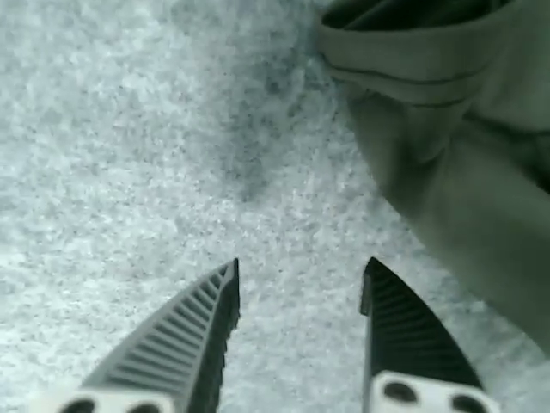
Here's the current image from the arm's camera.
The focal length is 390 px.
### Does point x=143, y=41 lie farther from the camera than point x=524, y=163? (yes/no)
no

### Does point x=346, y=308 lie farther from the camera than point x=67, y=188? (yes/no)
yes

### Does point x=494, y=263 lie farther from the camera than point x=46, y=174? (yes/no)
yes

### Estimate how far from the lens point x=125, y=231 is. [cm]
15.1

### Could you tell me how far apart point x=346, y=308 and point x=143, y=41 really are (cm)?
14.5

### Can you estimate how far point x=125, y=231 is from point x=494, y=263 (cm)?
15.9

